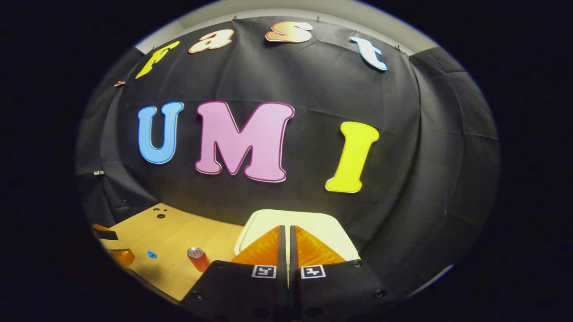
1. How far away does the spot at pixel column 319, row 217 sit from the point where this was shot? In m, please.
The spot at pixel column 319, row 217 sits 0.328m from the camera.
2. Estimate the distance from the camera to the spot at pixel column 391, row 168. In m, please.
The camera is separated from the spot at pixel column 391, row 168 by 0.494m.
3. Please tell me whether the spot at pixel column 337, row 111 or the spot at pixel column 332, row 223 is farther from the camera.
In terms of distance to the camera, between the spot at pixel column 337, row 111 and the spot at pixel column 332, row 223 the larger belongs to the spot at pixel column 337, row 111.
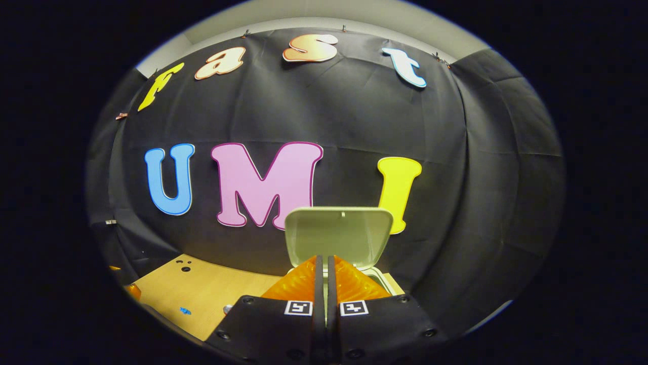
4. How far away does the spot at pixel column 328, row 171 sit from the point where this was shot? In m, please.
The spot at pixel column 328, row 171 sits 0.458m from the camera.
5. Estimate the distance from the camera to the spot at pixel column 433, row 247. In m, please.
The camera is separated from the spot at pixel column 433, row 247 by 0.550m.
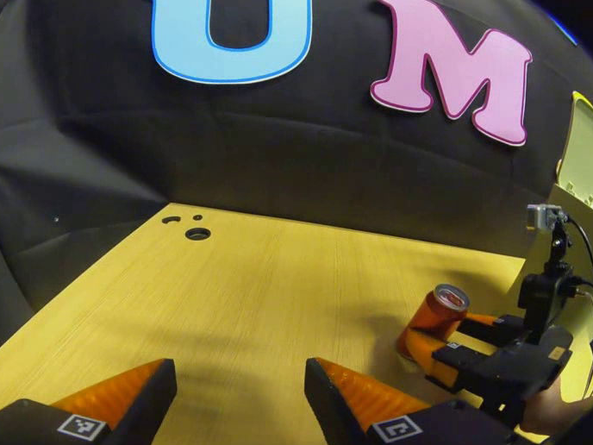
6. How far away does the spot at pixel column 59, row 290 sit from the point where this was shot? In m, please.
The spot at pixel column 59, row 290 sits 0.505m from the camera.
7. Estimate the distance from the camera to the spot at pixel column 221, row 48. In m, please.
The camera is separated from the spot at pixel column 221, row 48 by 0.381m.
